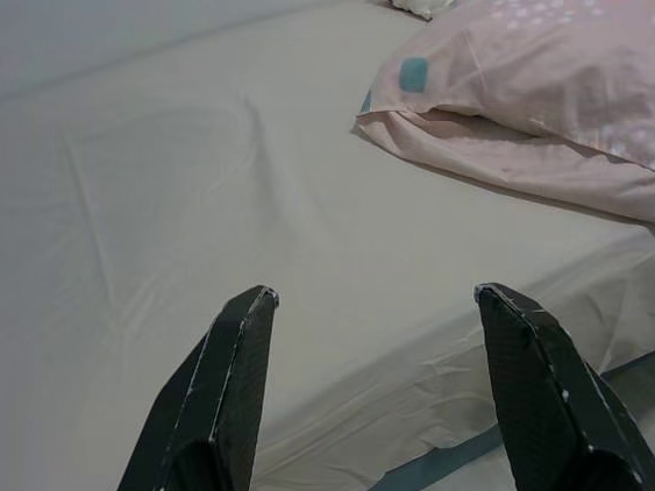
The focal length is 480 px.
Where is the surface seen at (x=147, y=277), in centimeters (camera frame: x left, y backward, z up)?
(20.4, -53.0, -3.6)

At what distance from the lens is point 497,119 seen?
547 mm

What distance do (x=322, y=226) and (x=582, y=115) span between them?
0.309 m

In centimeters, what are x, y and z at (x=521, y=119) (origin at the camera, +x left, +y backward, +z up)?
(-22.6, -53.0, 14.7)

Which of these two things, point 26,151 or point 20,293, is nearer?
point 20,293

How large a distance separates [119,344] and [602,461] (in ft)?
1.608

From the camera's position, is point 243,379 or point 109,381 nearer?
point 243,379

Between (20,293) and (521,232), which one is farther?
(20,293)

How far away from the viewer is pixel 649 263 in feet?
1.583

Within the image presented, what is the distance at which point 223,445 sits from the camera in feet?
0.234

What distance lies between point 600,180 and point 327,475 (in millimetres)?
413

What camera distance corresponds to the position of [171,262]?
0.536 m

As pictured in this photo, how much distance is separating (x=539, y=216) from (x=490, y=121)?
14.7cm

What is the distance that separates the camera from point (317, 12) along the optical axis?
0.957 m

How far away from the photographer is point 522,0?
54.4 centimetres

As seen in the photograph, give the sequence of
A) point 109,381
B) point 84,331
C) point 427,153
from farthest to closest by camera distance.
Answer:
point 427,153, point 84,331, point 109,381

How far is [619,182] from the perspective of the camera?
1.525ft

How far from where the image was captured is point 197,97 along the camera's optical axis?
783 millimetres

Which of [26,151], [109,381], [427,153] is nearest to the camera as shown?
[109,381]

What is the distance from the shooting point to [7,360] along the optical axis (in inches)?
19.49

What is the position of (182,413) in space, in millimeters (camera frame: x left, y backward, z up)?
(22, -70, -25)

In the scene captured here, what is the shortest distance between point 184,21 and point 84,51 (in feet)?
0.649

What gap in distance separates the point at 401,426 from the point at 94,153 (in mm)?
619
